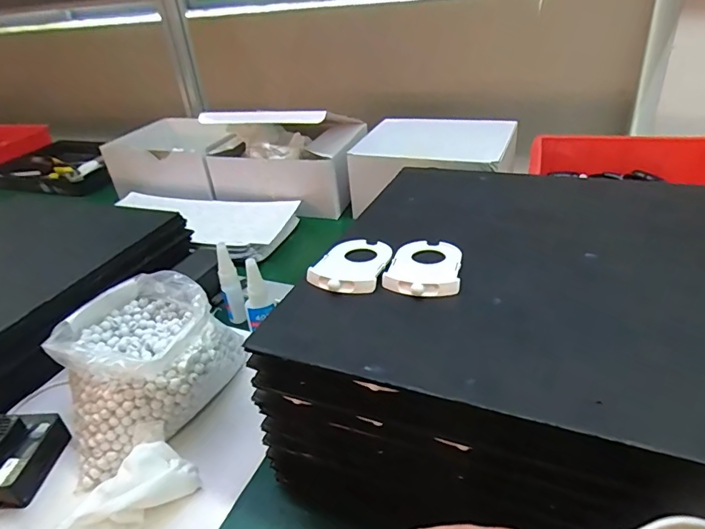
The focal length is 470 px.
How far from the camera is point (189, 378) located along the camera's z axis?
423mm

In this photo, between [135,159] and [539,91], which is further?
[539,91]

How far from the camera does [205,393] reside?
45.6 cm

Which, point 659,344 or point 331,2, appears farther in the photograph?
point 331,2

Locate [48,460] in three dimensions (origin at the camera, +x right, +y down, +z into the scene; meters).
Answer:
(-0.277, 0.178, 0.430)

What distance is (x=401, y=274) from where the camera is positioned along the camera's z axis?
37.8cm

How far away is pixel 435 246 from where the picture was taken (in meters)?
0.42

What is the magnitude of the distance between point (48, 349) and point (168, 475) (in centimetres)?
16.4

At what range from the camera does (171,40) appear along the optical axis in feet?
3.44

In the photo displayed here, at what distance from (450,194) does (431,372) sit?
0.875 feet

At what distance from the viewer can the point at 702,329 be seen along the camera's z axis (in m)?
0.31

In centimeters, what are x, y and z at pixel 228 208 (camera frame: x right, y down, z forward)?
(-21.7, -9.8, 82.7)

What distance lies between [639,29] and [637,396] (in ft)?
4.65

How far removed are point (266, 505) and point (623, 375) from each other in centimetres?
29.0

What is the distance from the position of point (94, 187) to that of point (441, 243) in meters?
0.93

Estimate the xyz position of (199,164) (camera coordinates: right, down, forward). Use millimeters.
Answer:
(-274, -180, 848)

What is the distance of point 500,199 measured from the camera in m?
0.49

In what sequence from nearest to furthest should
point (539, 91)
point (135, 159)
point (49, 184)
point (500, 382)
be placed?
1. point (500, 382)
2. point (135, 159)
3. point (49, 184)
4. point (539, 91)

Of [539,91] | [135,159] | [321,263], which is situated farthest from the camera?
[539,91]

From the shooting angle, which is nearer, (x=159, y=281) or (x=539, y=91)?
(x=159, y=281)

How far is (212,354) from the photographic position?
1.447ft

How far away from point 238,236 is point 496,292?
1.570ft

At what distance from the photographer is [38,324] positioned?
1.726 feet
